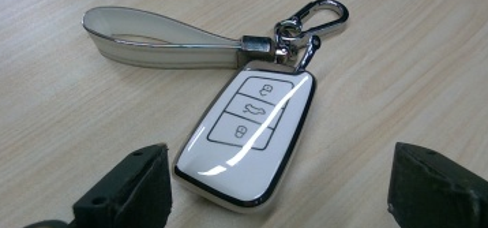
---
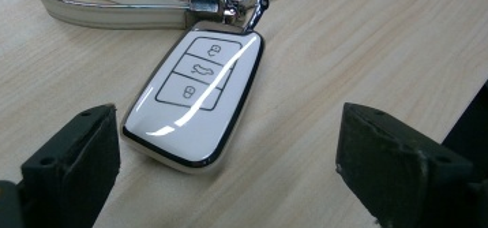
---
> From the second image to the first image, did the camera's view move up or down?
up
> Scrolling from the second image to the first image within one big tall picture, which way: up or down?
up
